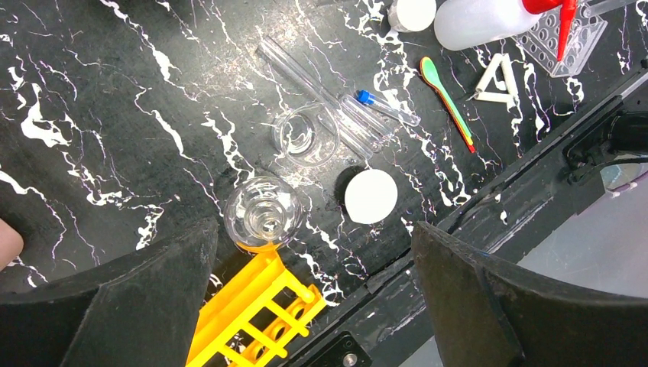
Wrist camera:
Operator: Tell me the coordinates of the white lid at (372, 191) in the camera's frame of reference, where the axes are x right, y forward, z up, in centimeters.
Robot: (6.3, 38.6, -0.6)
